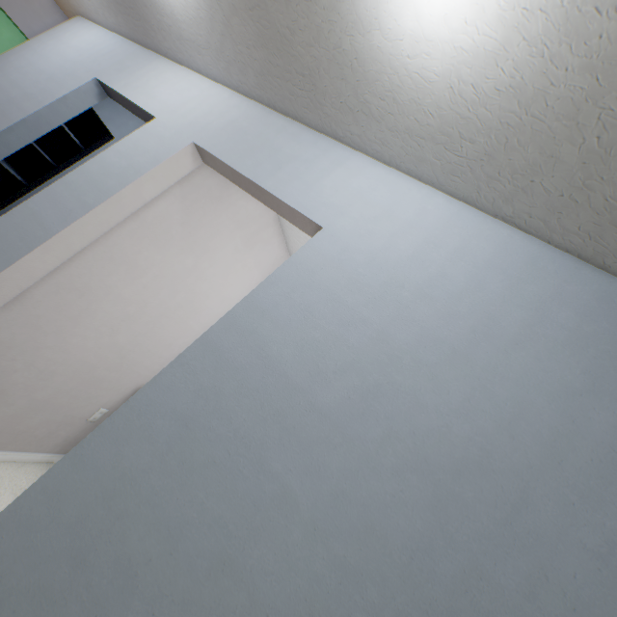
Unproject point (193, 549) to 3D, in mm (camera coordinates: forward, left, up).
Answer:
(749, 280, -586)

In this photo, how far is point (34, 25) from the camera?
108 inches

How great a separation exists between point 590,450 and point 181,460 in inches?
40.4

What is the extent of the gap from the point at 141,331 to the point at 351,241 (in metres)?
1.77

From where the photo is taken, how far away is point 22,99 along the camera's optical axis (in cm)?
202

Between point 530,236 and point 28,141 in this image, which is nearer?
point 530,236

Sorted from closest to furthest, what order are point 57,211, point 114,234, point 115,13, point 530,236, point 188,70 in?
point 530,236 → point 57,211 → point 114,234 → point 188,70 → point 115,13

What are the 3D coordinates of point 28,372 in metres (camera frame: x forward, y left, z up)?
(1.77, 1.61, -0.37)

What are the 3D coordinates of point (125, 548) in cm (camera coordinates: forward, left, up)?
(77, 46, -60)

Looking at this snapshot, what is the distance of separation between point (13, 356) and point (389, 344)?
198 cm

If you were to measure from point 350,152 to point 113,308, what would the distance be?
1656 mm

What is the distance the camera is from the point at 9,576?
0.78m

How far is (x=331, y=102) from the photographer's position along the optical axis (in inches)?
49.1

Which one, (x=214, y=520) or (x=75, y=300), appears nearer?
(x=214, y=520)

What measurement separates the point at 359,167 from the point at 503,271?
0.69 m

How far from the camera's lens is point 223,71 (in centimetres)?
164

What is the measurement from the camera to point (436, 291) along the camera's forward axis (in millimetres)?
975

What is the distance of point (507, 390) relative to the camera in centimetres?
81

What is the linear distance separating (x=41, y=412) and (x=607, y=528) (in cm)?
273

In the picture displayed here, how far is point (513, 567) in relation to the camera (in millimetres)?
655

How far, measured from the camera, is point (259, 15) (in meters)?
1.20

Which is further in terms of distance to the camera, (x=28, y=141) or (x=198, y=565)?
(x=28, y=141)

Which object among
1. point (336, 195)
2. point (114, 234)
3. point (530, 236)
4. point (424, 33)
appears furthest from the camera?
point (114, 234)
